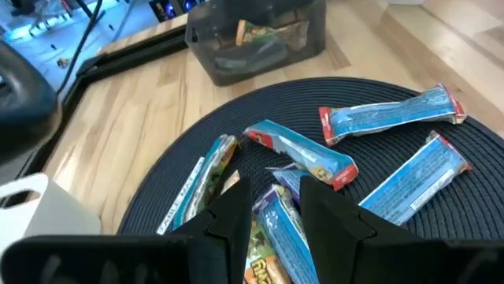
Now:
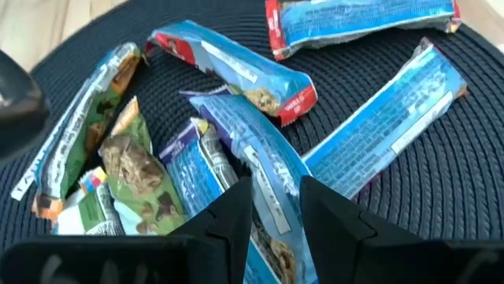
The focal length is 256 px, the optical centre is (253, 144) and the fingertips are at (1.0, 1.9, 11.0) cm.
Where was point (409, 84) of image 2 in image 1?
[421, 163]
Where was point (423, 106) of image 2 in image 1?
[431, 178]
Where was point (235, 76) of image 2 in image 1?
[301, 158]
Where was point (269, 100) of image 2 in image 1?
[325, 174]
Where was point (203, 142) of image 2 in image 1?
[282, 200]
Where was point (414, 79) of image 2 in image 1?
[424, 159]
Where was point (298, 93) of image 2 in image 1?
[344, 169]
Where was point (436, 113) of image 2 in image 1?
[442, 183]
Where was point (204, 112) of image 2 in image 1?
[282, 181]
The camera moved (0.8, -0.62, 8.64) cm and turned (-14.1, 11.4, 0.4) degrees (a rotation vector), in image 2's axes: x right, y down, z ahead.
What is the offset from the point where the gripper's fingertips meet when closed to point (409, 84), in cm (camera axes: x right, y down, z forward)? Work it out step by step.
Same point in image 1: (421, 163)
Lens distortion: small
Without the rotation = (421, 163) rotated by (14.1, -11.4, -0.4) degrees = (357, 100)
Shift in x = 357 - 409 = -52 px
Pixels from centre = 357 - 253 = 104 px
Depth = (focal length * move right - pixels from centre * move ahead) / shift = (256 * 0.8 - 104 * 8.64) / (-52) = (204.8 - 898.56) / (-52) = -693.76 / (-52) = 13.3 cm
Right of the camera = (x - centre x) * depth / focal length = (409 - 253) * 13.3 / 256 = 8.1 cm
Down from the camera = (y - centre y) * depth / focal length = (84 - 144) * 13.3 / 256 = -3.1 cm
From the fingertips = (right, down, depth) - fingertips = (8.1, -3.1, 13.3) - (1.0, 1.9, 11.0) = (7.1, -5.0, 2.3) cm
Between the fingers? no
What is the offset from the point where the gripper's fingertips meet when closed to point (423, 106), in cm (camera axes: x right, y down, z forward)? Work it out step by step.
Same point in image 1: (431, 178)
Lens distortion: small
Without the rotation = (431, 178) rotated by (14.1, -11.4, -0.4) degrees = (364, 113)
Shift in x = 364 - 423 = -59 px
Pixels from centre = 364 - 253 = 111 px
Depth = (focal length * move right - pixels from centre * move ahead) / shift = (256 * 0.8 - 111 * 8.64) / (-59) = (204.8 - 959.04) / (-59) = -754.24 / (-59) = 12.8 cm
Right of the camera = (x - centre x) * depth / focal length = (423 - 253) * 12.8 / 256 = 8.5 cm
Down from the camera = (y - centre y) * depth / focal length = (106 - 144) * 12.8 / 256 = -1.9 cm
From the fingertips = (right, down, depth) - fingertips = (8.5, -1.9, 12.8) - (1.0, 1.9, 11.0) = (7.5, -3.8, 1.8) cm
Between the fingers? no
